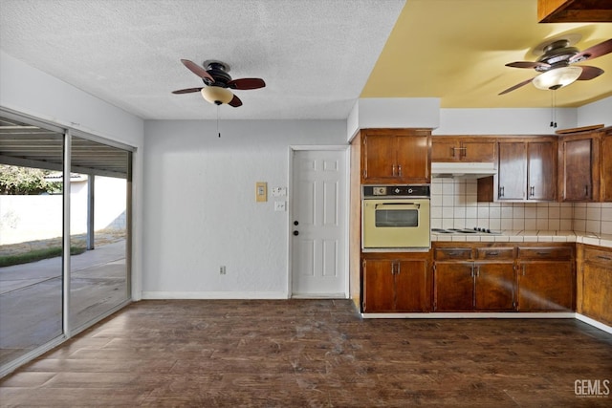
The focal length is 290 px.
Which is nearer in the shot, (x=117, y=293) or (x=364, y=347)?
(x=364, y=347)

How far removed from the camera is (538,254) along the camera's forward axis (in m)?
3.46

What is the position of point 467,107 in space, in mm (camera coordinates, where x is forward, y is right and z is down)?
(3662, 2069, -1240)

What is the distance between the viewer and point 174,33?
2.08m

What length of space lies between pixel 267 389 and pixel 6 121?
10.1 ft

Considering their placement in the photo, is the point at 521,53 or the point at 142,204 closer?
the point at 521,53

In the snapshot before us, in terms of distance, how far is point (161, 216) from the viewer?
13.6ft

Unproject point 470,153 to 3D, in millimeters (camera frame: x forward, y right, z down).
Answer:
(3699, 2139, -657)

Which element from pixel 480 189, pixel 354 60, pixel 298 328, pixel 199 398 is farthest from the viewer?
pixel 480 189

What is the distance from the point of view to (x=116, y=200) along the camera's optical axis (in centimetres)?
400

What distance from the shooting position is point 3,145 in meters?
2.41

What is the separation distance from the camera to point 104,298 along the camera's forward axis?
13.0ft

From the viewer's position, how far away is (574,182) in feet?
11.8

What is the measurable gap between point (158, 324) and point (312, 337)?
1.79 meters

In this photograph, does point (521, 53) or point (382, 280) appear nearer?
point (521, 53)

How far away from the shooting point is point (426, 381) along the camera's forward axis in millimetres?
2238

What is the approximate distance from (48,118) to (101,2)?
1.53 meters

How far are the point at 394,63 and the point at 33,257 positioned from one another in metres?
3.92

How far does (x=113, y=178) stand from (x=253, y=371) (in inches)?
124

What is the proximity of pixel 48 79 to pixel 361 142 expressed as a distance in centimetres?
323

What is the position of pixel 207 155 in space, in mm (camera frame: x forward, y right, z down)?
(4156, -1428, -711)

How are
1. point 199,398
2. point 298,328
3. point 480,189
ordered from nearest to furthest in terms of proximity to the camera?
point 199,398 < point 298,328 < point 480,189

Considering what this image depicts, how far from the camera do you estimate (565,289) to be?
3.43 m
